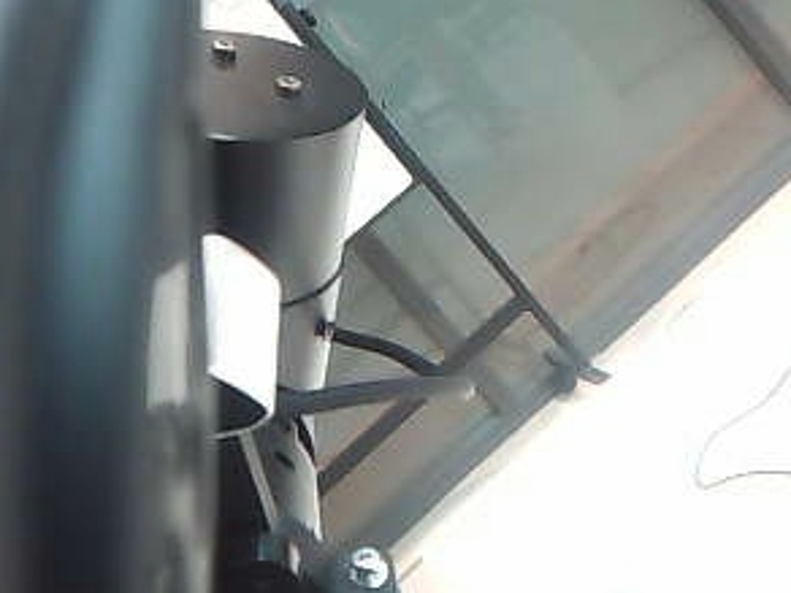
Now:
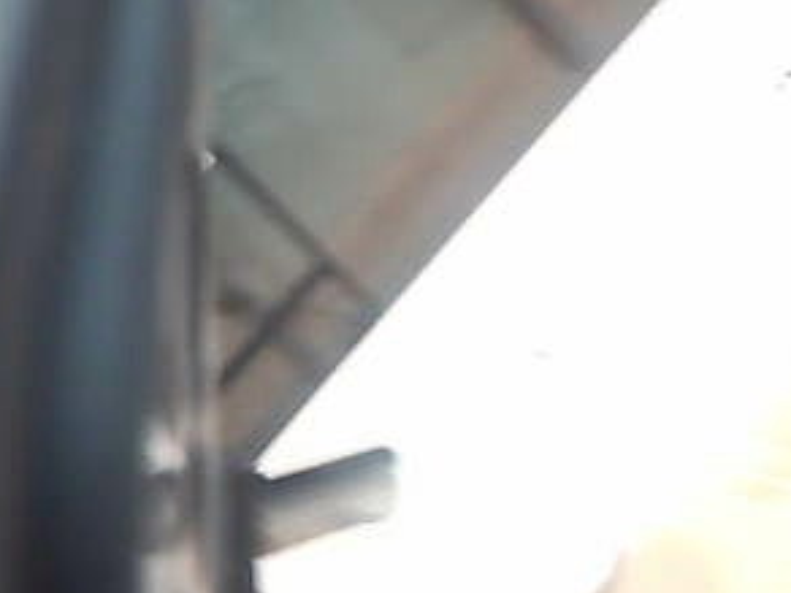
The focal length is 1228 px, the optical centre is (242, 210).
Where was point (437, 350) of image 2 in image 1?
[662, 407]
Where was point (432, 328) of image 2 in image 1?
[656, 384]
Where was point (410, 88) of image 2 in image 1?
[621, 123]
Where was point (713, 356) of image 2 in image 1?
out of view
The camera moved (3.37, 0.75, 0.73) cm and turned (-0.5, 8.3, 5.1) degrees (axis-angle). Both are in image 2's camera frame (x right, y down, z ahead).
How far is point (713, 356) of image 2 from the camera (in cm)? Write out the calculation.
In image 1: out of view, so can't triangulate
Depth by eye ≈ 61.1 cm
